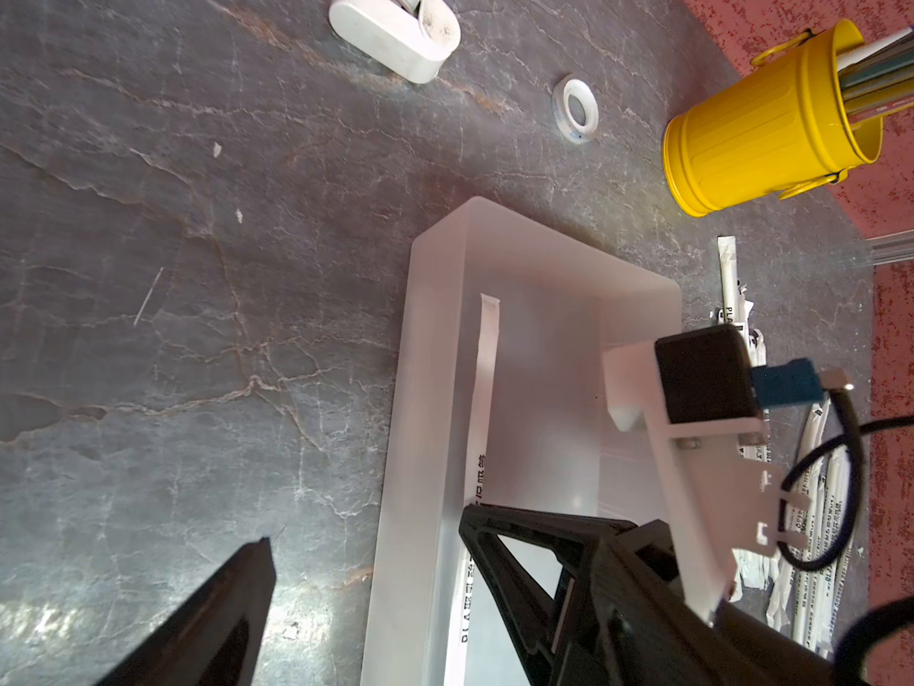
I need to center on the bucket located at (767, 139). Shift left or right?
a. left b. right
b.
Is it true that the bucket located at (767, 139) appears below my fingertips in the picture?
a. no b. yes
a.
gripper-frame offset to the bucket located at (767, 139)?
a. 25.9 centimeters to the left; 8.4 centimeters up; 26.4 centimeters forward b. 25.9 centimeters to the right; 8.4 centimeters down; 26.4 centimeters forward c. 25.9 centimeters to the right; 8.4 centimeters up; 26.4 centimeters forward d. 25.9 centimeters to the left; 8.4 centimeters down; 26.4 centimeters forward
c.
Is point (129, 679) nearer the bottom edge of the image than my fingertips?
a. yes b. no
a.
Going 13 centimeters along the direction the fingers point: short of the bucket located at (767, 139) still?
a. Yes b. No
a.
